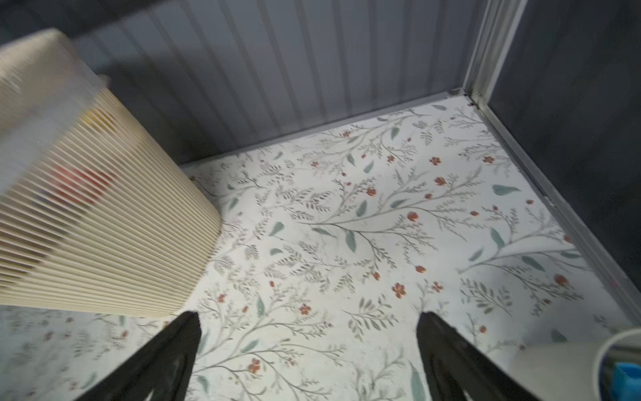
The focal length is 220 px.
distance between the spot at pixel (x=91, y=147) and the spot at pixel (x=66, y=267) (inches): 4.4
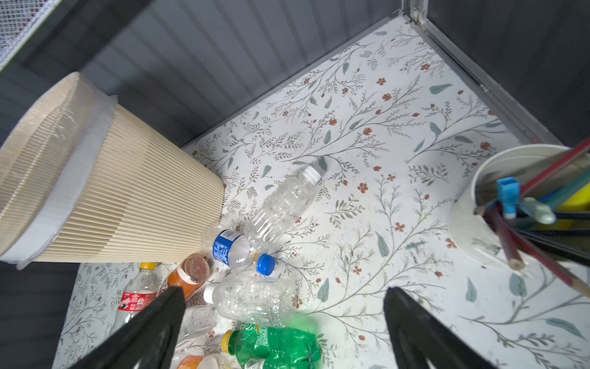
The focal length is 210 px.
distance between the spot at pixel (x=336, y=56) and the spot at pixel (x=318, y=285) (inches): 18.4
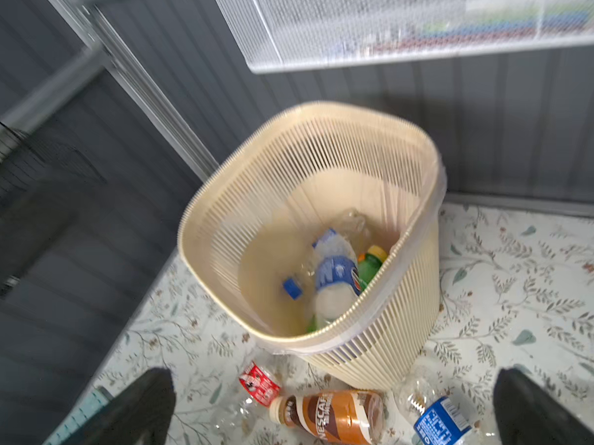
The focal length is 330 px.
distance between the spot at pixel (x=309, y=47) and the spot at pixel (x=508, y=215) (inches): 16.9
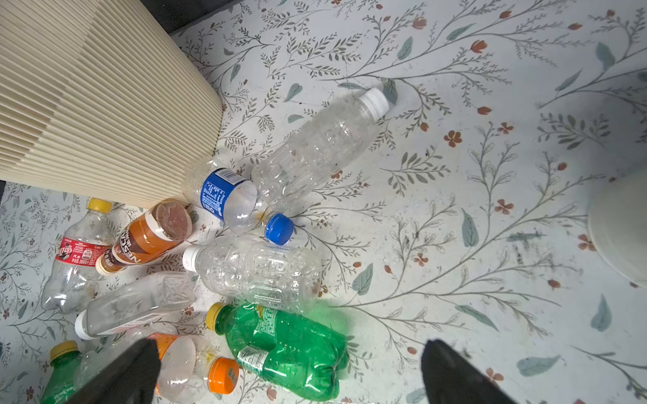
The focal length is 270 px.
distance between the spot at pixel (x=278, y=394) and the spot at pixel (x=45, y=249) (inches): 20.1
